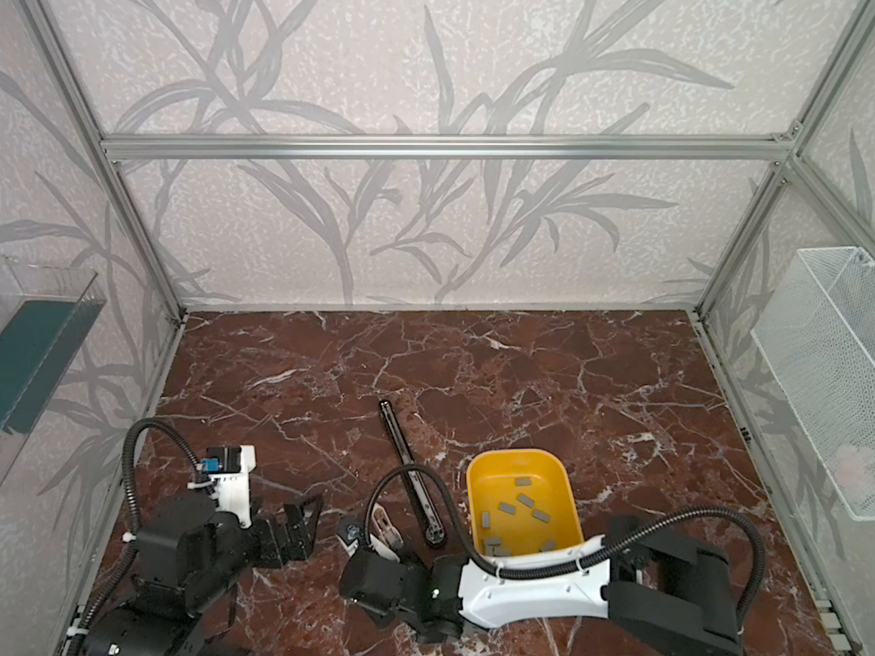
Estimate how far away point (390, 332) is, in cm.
120.0
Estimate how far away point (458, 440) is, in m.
1.027
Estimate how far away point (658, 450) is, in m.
1.016
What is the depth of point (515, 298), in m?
1.273
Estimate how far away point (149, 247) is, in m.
1.106
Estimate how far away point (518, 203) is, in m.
1.087
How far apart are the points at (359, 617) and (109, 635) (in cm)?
43.1
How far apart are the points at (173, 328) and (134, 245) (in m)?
0.225
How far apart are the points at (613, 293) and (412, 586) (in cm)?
87.1
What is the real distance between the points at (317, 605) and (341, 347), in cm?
51.8
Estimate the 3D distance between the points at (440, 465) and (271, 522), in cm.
43.5
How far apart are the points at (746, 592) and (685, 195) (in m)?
0.806
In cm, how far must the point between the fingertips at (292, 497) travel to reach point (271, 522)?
10.7
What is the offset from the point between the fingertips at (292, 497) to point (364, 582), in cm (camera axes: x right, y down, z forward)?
10.3, 7.0, -9.8
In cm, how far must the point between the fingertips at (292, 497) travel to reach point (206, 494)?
18.2
